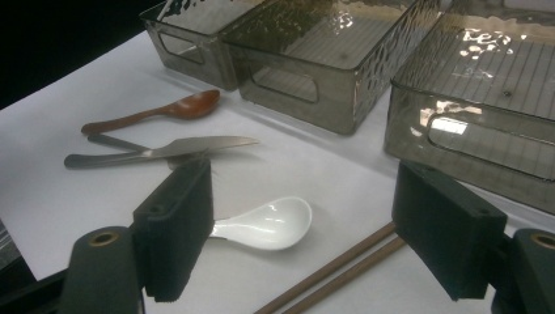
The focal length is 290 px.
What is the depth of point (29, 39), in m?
0.548
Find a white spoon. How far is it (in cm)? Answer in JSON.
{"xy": [268, 228], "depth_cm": 23.2}
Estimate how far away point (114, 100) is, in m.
0.397
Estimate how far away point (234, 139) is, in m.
0.280
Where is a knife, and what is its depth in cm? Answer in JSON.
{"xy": [183, 147], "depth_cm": 29.3}
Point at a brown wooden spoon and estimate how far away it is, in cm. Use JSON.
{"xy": [195, 106], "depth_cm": 33.0}
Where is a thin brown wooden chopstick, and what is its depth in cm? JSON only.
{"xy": [386, 230], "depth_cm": 21.1}
